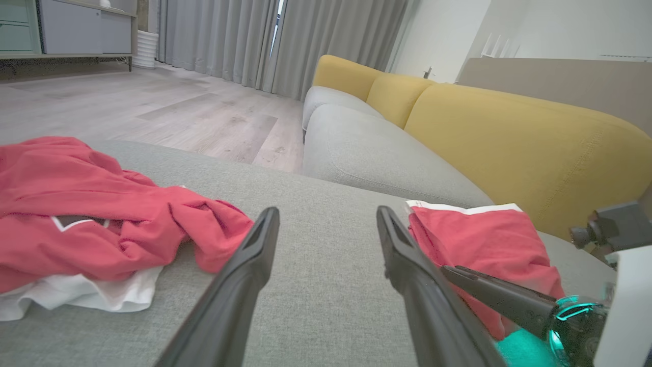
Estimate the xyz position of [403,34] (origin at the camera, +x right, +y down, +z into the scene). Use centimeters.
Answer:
(92.3, -193.8, 296.0)

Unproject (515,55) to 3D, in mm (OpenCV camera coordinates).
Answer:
(1258, -931, 1609)

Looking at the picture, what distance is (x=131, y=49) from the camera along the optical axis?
7.085ft

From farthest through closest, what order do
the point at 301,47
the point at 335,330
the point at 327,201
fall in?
the point at 301,47 > the point at 327,201 > the point at 335,330

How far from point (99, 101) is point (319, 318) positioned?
6.345ft

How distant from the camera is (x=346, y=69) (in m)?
2.566

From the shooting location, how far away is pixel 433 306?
0.064m

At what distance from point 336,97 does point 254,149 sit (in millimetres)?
859

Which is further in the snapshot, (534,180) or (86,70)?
(86,70)

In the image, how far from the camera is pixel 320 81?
2638 millimetres

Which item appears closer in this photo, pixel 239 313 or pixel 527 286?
pixel 239 313

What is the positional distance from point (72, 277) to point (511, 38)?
230.5cm

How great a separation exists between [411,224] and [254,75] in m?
3.553

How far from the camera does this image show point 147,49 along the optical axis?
2.430 metres

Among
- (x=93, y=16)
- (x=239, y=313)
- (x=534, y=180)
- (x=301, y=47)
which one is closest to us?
(x=239, y=313)

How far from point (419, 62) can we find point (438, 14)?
16.56 inches

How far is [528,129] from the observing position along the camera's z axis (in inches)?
30.07

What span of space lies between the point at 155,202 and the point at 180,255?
0.050 m

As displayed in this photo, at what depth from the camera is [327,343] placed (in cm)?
17.9

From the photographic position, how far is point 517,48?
5.207 ft

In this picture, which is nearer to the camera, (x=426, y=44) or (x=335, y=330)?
(x=335, y=330)

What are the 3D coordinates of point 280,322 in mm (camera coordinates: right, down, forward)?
(-34, 94, 183)

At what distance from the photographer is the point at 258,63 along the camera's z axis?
3.215 meters
